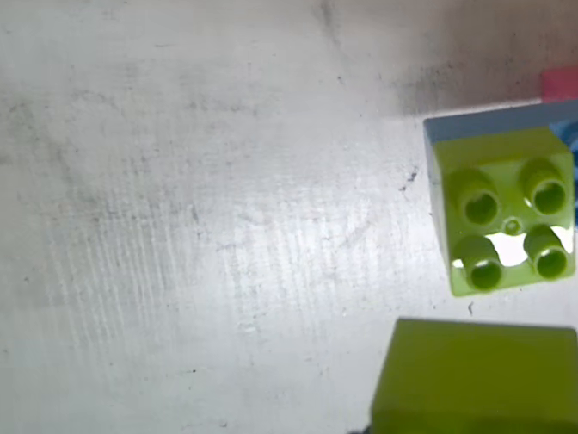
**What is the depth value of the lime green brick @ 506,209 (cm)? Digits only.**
13.0

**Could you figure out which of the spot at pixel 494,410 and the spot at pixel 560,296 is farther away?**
spot at pixel 560,296

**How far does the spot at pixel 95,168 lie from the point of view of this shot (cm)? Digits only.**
21.5

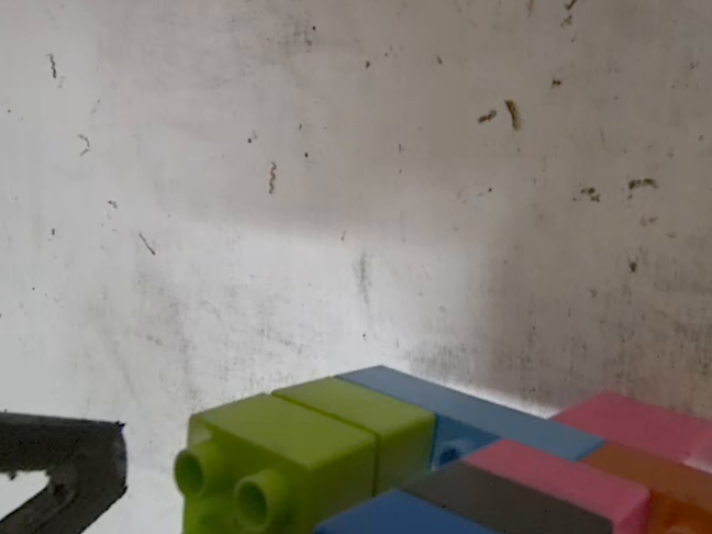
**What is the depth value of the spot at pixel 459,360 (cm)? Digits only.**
22.3

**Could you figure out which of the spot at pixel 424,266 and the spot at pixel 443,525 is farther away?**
spot at pixel 424,266

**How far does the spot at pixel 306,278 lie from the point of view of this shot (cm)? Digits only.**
26.1

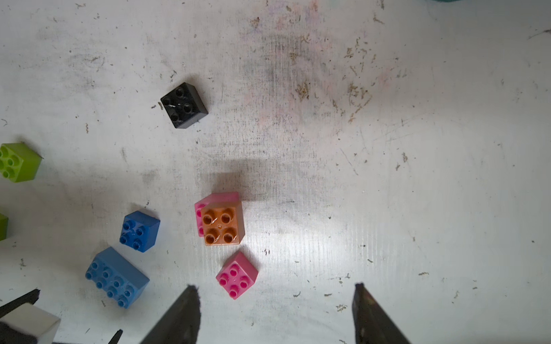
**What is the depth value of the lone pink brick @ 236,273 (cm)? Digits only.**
24.2

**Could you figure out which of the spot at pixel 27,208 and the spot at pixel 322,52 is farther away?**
spot at pixel 27,208

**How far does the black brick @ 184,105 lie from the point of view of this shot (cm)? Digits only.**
22.5

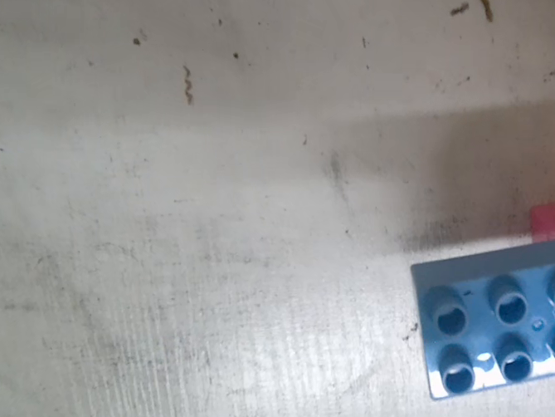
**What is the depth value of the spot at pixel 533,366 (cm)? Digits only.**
13.6

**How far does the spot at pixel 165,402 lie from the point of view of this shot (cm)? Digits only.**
21.7

